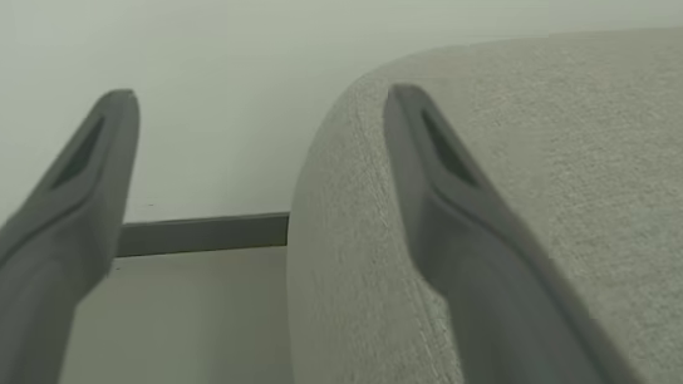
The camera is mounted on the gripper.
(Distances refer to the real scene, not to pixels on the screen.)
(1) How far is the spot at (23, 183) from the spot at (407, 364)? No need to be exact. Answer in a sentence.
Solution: Measured point to point, the spot at (23, 183) and the spot at (407, 364) are 22 inches apart.
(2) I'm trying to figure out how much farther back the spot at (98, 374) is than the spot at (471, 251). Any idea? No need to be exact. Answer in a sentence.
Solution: With the spot at (471, 251) set to zero depth, the spot at (98, 374) sits at 20 inches.
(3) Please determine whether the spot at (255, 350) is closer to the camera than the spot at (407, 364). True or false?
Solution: false
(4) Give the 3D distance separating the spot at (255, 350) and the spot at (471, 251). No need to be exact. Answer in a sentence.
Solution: The distance of the spot at (255, 350) from the spot at (471, 251) is about 23 inches.
